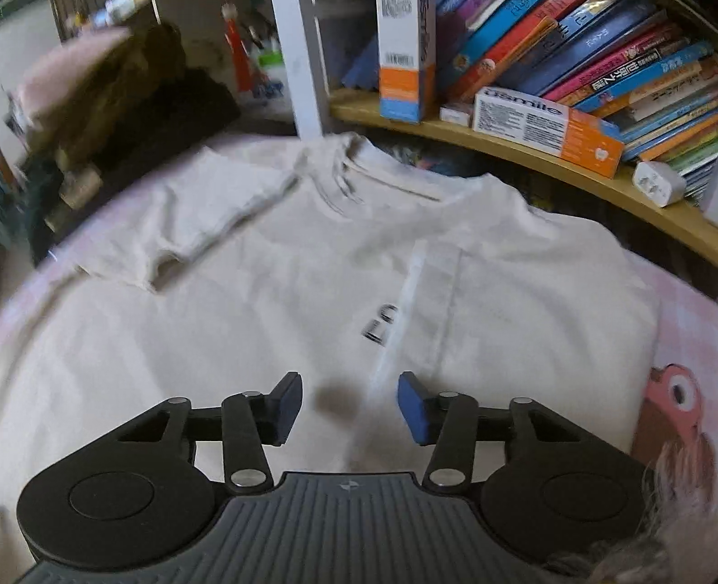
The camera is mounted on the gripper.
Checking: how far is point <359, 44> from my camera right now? Estimated at 0.333 m.
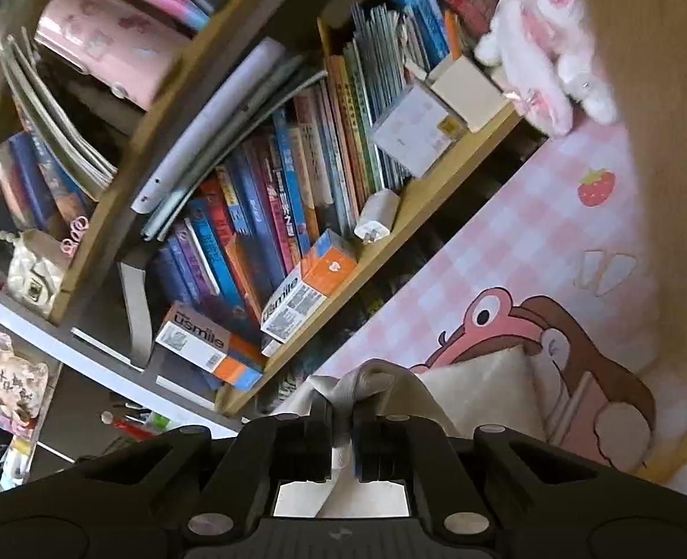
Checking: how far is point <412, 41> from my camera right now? Estimated at 0.426 m.
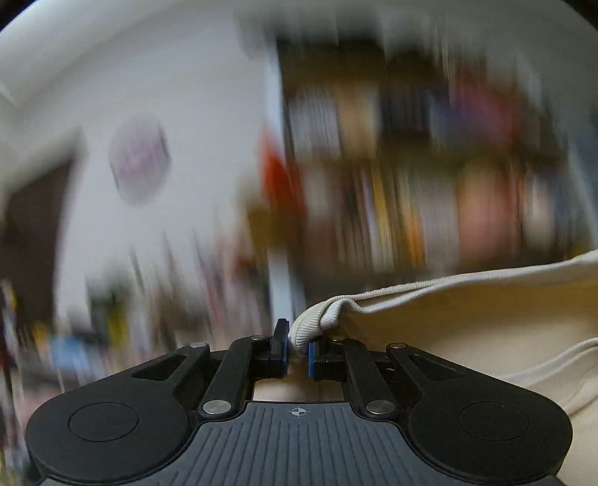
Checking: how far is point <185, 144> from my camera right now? Estimated at 0.982 m.
